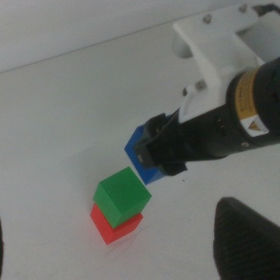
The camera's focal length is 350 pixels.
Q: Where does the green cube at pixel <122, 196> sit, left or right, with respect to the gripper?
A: The answer is right.
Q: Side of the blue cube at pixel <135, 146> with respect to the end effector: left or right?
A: Should be right.
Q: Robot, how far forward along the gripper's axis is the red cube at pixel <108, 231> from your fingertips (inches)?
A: Approximately 11.8 inches.
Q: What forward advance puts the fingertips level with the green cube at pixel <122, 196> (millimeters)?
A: It's 267 millimeters.
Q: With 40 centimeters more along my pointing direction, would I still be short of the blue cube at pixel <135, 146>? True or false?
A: false
